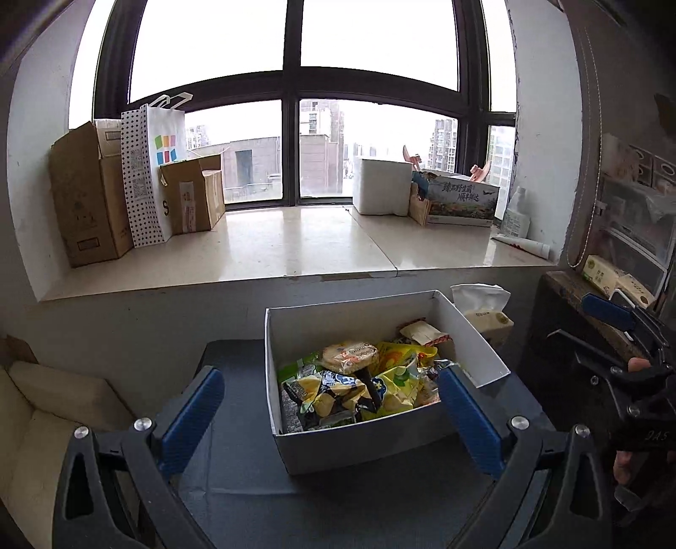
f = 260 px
true distance the spot at pixel (432, 205) to the spot at pixel (283, 193) (m) = 0.521
pixel of the dark worktop = (237, 465)
the spot at pixel (146, 178)–the spot at pixel (216, 397) distance (m) = 0.683
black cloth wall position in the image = Black cloth wall not visible.
white box (x, y) = (321, 448)
